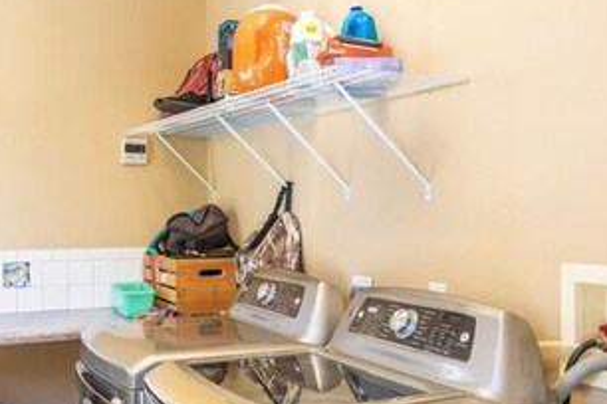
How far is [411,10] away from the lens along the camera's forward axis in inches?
80.8

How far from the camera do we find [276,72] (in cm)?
229

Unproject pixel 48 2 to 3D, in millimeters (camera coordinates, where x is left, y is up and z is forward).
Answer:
(1086, 848, 3124)

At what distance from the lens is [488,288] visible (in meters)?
1.77

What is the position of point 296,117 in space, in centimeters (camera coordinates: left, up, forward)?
(3, 29, 258)

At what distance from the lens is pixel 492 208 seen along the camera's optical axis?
1761mm

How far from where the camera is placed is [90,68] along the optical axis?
3208 millimetres

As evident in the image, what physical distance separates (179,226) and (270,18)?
1.02 meters

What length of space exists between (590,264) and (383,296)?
0.52 meters

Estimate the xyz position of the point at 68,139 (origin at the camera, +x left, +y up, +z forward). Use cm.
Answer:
(101, 27, 316)

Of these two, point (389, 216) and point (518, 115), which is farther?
point (389, 216)

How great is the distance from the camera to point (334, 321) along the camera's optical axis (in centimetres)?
210

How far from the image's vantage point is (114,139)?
3.26 metres

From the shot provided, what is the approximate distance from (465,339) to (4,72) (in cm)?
230

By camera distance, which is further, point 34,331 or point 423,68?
point 34,331

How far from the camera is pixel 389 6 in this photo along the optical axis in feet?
7.03

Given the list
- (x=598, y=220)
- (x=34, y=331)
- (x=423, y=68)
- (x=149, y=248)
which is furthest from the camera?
(x=149, y=248)

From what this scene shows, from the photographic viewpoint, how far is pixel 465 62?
1849 millimetres

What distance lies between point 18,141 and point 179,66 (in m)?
0.81

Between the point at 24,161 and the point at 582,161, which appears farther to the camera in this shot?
the point at 24,161

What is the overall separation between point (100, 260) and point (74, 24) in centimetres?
103

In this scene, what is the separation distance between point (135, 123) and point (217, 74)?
25.5 inches

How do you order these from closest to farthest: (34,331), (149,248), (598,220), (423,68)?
(598,220), (423,68), (34,331), (149,248)
